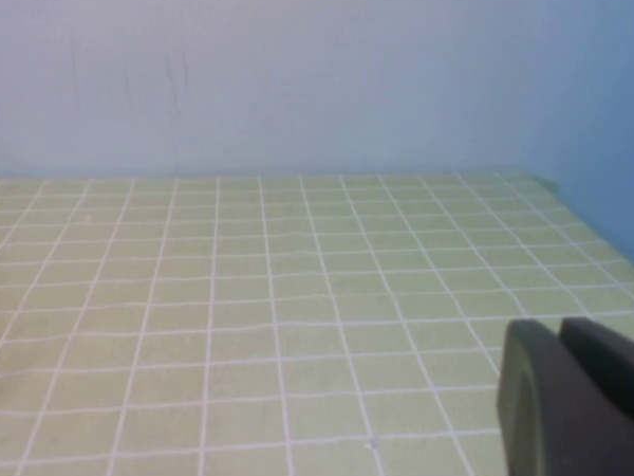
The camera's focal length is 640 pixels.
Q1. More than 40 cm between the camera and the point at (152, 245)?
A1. yes

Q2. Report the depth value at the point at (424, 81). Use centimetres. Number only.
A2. 69.0

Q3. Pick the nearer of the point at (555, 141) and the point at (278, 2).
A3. point at (278, 2)

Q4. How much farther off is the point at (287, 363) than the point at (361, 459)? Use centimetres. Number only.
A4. 7.5

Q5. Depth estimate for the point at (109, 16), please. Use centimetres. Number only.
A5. 62.7

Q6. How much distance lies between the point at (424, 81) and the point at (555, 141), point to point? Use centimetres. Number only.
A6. 17.2

